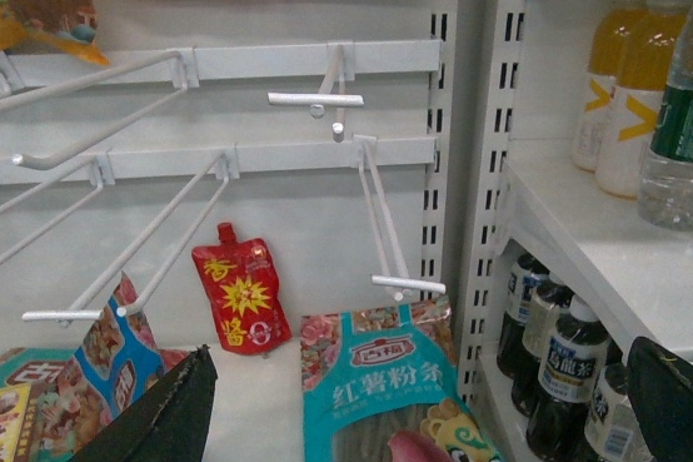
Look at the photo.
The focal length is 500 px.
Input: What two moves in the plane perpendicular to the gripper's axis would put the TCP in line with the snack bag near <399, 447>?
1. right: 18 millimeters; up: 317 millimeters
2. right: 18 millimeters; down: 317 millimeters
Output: 2. right: 18 millimeters; down: 317 millimeters
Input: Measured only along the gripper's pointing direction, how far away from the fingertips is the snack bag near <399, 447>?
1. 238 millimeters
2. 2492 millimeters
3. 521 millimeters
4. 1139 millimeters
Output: 1. 238 millimeters
